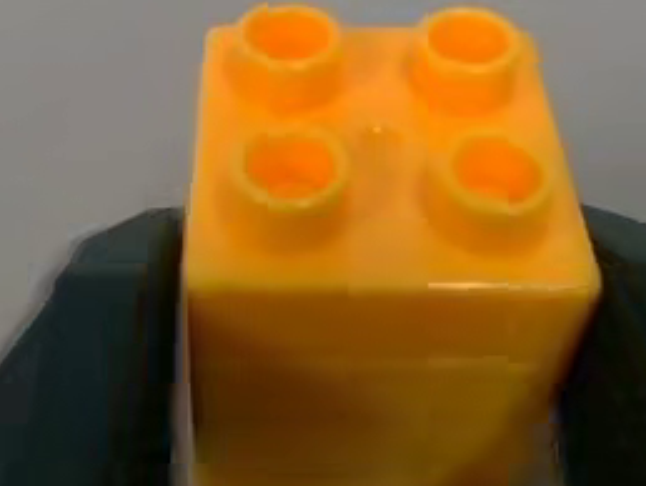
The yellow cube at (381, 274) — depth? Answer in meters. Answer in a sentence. It's 0.078 m away.
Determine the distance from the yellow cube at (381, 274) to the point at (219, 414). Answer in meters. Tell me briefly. 0.022 m
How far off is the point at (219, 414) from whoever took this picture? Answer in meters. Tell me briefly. 0.089 m.
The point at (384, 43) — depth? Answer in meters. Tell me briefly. Roughly 0.095 m from the viewpoint.
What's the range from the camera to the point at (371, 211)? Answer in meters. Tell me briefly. 0.082 m or so.
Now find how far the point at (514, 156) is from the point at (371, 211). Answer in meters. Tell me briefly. About 0.013 m.
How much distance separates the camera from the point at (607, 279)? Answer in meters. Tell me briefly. Somewhere near 0.082 m.
